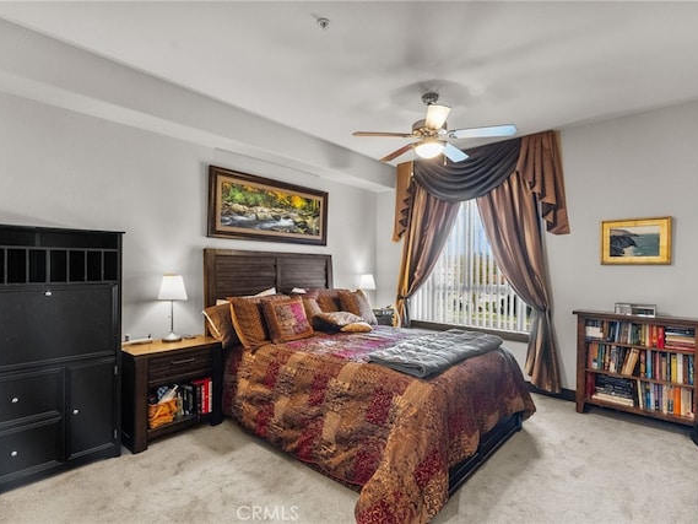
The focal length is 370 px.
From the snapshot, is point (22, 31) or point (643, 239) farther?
point (643, 239)

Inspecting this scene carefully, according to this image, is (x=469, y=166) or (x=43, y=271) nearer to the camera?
(x=43, y=271)

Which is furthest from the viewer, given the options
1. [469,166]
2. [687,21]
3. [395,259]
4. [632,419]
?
[395,259]

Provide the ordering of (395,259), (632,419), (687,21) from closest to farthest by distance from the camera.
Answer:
(687,21), (632,419), (395,259)

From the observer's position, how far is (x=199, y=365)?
3096 millimetres

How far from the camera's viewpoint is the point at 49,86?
8.08 feet

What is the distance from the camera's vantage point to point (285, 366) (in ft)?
9.21

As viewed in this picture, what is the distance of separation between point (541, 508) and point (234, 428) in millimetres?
2284

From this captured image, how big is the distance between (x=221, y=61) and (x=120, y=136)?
3.80ft

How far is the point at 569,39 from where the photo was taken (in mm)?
2412

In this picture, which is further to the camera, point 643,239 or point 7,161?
point 643,239

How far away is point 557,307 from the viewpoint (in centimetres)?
406

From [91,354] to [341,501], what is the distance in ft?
6.43

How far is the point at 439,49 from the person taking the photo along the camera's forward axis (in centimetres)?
252

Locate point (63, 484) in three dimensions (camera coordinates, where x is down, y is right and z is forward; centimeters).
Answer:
(140, -181, 230)

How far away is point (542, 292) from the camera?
13.3ft

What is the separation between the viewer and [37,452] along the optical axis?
2323 millimetres

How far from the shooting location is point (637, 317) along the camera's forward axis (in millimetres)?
3327

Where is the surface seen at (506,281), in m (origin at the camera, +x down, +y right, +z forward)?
(0.24, 1.88, 4.51)

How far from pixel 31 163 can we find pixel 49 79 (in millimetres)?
624

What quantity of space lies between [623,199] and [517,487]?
291 centimetres

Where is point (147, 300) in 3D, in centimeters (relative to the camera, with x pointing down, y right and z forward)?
(34, -179, 325)

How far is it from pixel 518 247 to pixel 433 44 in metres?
2.55
